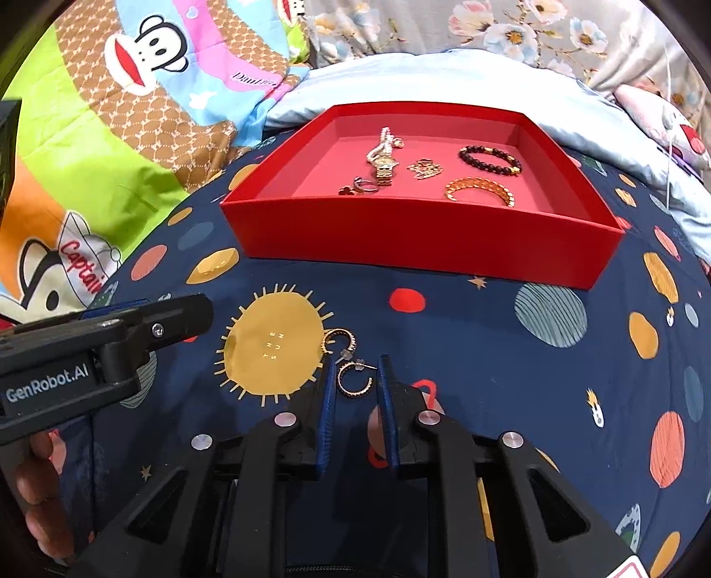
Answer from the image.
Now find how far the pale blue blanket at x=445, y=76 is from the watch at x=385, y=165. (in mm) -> 521 millimetres
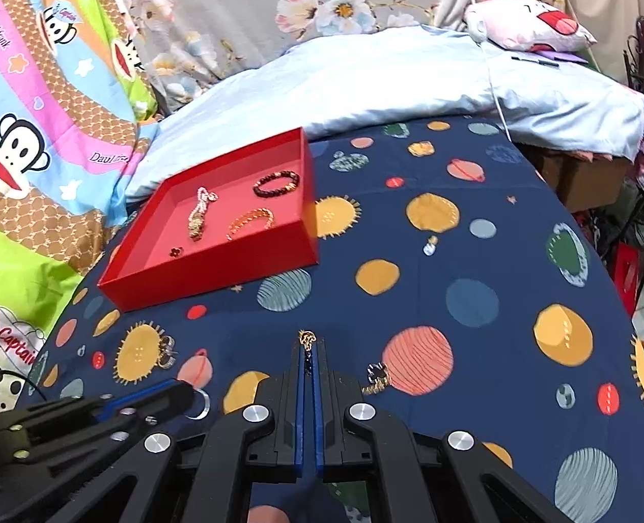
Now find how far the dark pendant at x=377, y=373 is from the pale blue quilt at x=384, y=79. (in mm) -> 603 millimetres
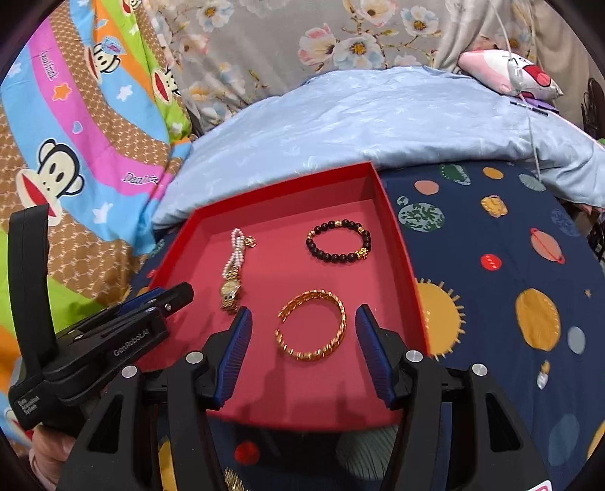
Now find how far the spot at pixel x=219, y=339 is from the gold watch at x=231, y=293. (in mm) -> 134 millimetres
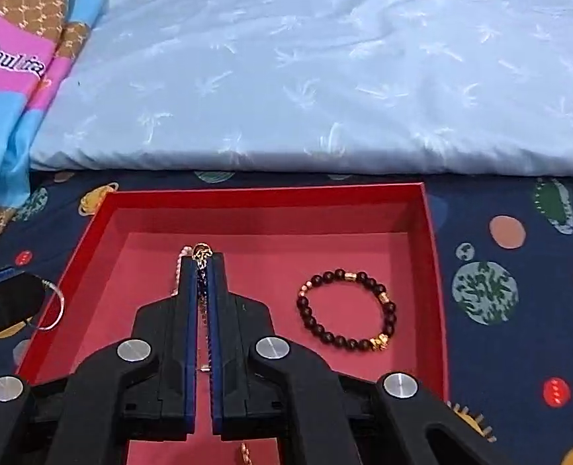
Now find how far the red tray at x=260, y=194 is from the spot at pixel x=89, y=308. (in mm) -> 152 millimetres
